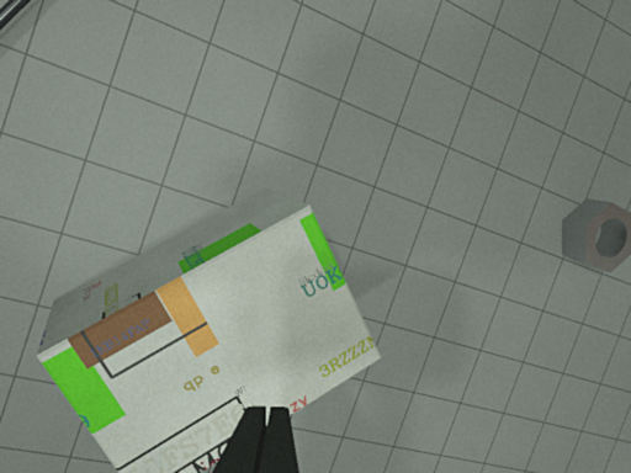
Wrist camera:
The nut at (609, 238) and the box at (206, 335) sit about 18.2 cm from each other.
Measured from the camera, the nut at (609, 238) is 24.5 cm away.
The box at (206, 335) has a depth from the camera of 14.9 cm.
